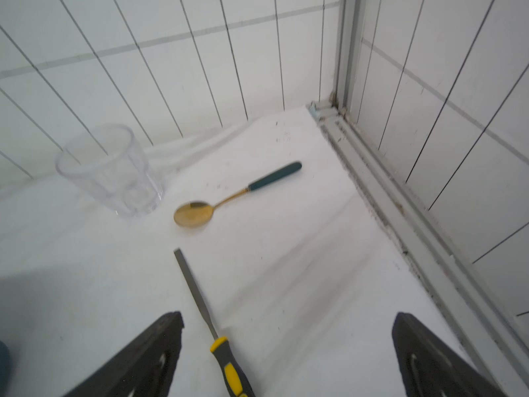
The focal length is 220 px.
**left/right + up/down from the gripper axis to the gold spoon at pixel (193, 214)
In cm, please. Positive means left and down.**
[+12.5, +5.7]

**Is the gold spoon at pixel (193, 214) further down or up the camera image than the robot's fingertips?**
up

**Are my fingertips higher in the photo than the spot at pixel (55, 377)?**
yes

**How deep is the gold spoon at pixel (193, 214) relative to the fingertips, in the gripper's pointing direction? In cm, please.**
18.5

